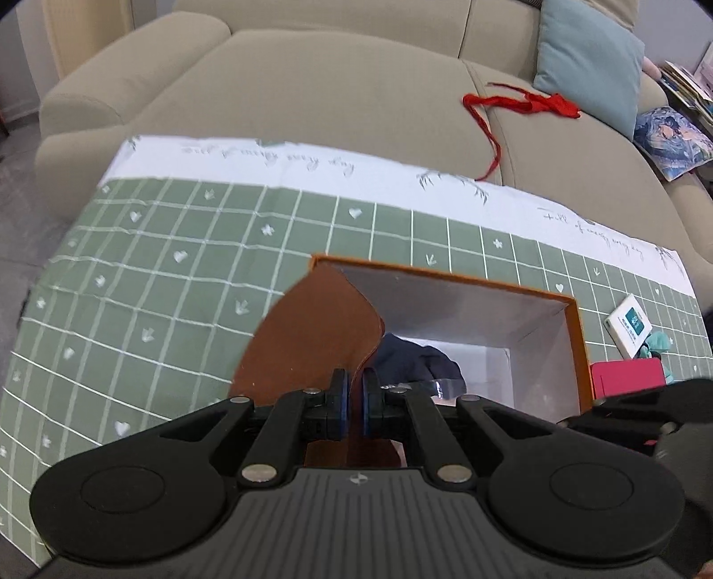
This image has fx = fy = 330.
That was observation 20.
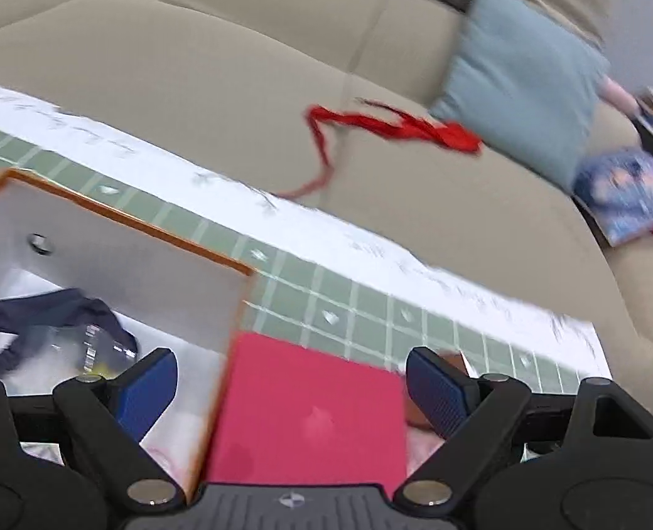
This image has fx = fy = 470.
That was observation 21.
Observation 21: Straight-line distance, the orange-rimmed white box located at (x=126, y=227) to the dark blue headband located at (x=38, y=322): 110 mm.
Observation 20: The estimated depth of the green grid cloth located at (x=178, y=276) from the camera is 310 mm.
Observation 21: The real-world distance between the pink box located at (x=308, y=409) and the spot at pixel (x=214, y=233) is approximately 290 mm.
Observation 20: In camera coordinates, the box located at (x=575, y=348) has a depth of 215 mm.
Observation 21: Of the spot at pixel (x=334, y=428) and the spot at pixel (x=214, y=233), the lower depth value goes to the spot at pixel (x=334, y=428).
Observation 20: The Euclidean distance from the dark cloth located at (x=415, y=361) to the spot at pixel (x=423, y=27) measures 988 mm.
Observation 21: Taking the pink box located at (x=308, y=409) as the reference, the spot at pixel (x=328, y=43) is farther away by 828 mm.
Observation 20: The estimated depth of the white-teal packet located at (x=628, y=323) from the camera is 350 mm.
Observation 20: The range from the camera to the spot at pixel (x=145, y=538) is 36 mm.
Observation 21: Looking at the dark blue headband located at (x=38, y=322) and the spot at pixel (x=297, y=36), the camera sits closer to the dark blue headband located at (x=38, y=322).
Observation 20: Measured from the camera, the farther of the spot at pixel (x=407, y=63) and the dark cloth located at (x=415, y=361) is the spot at pixel (x=407, y=63).
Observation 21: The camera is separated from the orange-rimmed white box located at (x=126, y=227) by 311 mm.
